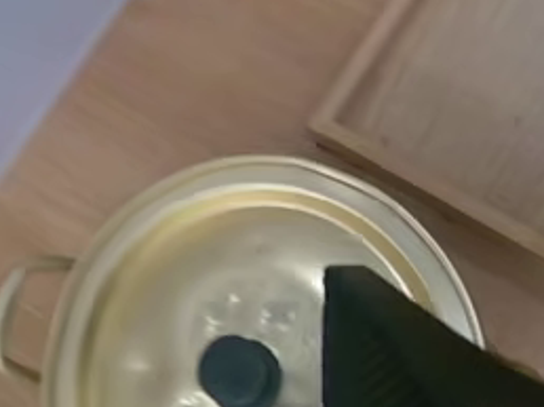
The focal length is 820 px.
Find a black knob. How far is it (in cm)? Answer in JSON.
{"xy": [237, 367], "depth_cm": 28.4}
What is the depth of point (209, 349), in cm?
28.9
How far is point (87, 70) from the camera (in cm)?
47.7
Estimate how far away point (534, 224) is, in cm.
35.1
